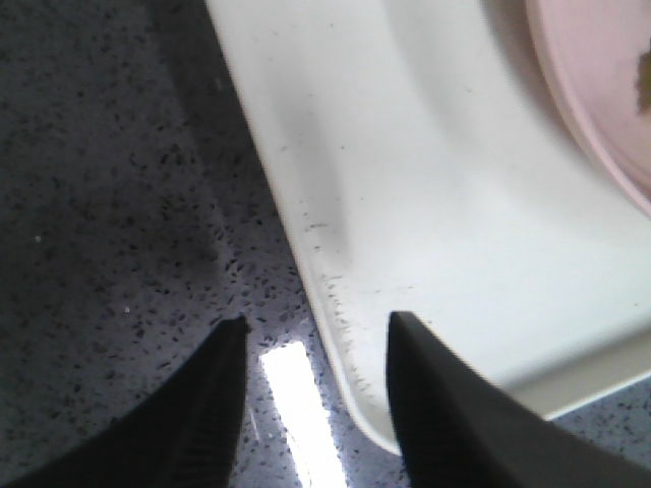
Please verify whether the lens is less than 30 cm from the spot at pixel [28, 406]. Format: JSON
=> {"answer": true}
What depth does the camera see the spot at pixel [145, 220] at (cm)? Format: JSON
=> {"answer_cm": 15}
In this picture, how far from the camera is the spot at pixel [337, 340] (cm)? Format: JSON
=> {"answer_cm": 16}
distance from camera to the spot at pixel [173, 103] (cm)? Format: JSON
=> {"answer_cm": 15}
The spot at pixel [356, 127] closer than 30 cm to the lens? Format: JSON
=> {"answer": true}
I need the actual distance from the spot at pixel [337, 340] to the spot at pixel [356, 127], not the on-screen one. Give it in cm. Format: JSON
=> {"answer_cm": 7}
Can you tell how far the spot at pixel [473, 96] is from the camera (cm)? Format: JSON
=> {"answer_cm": 16}
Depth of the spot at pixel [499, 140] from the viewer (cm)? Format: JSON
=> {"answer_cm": 16}
